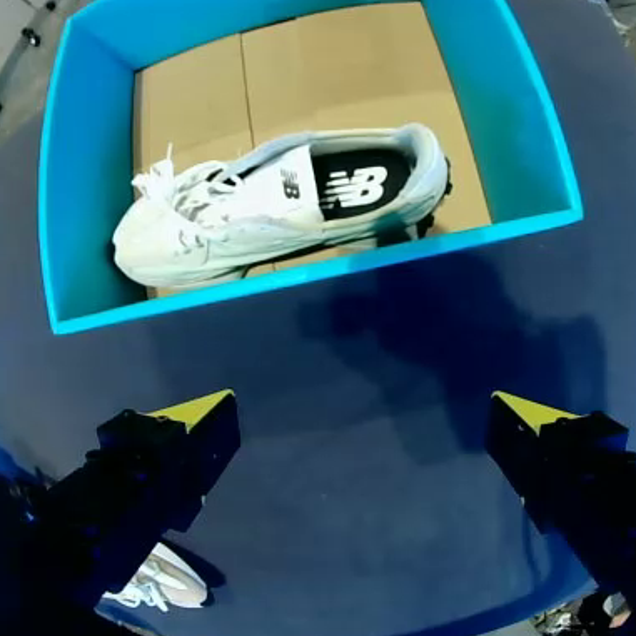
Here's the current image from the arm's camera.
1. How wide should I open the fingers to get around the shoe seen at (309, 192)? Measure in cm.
8.0 centimetres
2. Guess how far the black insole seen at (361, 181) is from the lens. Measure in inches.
10.8 inches
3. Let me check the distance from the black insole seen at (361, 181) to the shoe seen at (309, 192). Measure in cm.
7.2 centimetres
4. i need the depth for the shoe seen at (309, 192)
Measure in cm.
21.3 centimetres
